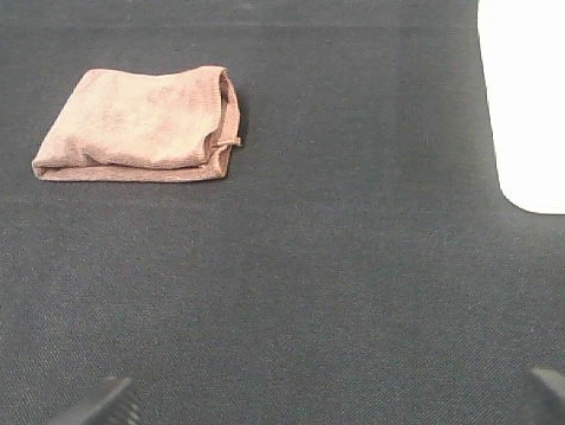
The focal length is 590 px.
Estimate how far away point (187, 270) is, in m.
0.45
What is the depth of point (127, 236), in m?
0.48
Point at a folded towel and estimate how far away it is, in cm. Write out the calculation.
Location: (137, 124)
Edges: (53, 124), (238, 124)
Span in pixels = 238 - 53 = 185 px
True span ≈ 16.5 cm
Distance = focal length · true span / span in pixels = 590 · 16.5 / 185 = 52.6 cm
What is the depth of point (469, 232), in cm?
46.5
